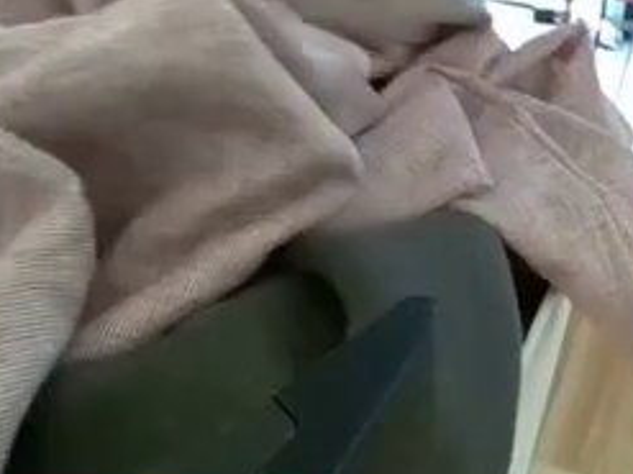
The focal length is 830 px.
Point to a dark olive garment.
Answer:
[288,316]

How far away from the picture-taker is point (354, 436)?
0.069 m

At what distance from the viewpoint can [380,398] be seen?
76mm

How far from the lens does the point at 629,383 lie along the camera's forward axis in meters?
0.573

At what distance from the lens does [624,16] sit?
2.941 meters

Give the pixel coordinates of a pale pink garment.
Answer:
(32, 137)

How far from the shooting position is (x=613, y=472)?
50.8 cm
